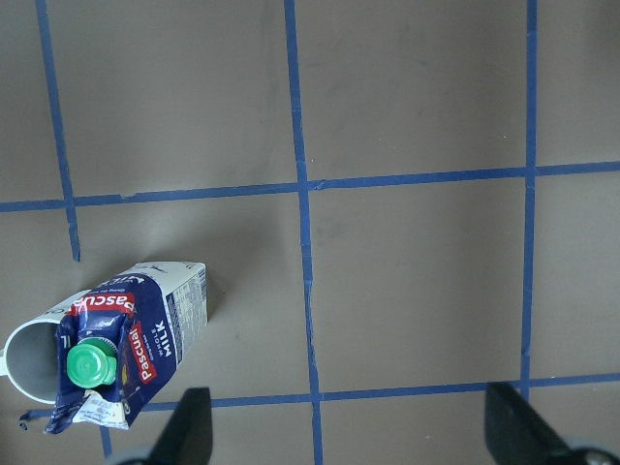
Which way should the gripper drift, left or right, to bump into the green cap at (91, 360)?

left

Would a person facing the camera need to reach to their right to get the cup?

yes

